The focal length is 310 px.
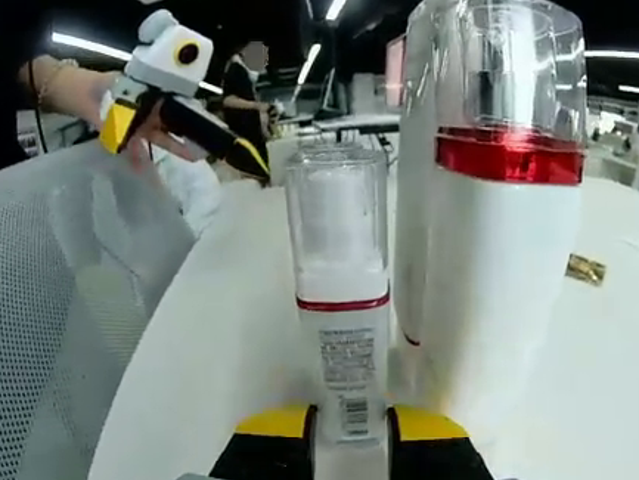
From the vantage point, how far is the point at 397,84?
0.802 metres

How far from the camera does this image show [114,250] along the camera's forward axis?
0.879 ft

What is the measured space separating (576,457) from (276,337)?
7.71 inches

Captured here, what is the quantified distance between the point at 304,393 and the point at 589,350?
0.191 m

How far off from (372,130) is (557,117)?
644 mm

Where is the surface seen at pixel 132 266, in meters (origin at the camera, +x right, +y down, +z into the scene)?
(-0.197, 0.024, 0.282)

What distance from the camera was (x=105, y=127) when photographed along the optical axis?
0.157 m

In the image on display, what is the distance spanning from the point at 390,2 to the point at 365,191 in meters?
0.768

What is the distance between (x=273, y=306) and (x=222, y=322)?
43 mm

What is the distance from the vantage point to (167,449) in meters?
0.119

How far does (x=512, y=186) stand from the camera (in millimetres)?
58

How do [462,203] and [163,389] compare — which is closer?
[462,203]

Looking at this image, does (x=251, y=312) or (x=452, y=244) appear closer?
(x=452, y=244)

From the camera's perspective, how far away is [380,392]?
0.097m

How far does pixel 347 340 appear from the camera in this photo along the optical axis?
0.295ft

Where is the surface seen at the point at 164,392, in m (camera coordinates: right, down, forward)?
(-0.097, 0.090, 0.157)

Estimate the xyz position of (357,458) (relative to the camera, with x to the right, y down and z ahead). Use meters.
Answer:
(0.015, 0.098, 0.114)

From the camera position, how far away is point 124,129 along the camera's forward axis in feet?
0.529

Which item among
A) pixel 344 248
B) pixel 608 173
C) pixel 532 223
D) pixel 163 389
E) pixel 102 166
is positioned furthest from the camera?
pixel 608 173

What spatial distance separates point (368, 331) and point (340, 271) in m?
0.021

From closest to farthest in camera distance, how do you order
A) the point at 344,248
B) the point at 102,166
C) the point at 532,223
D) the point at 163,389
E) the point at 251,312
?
the point at 532,223, the point at 344,248, the point at 163,389, the point at 251,312, the point at 102,166

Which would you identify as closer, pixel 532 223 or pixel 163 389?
pixel 532 223

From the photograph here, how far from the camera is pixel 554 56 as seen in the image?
4.9 centimetres
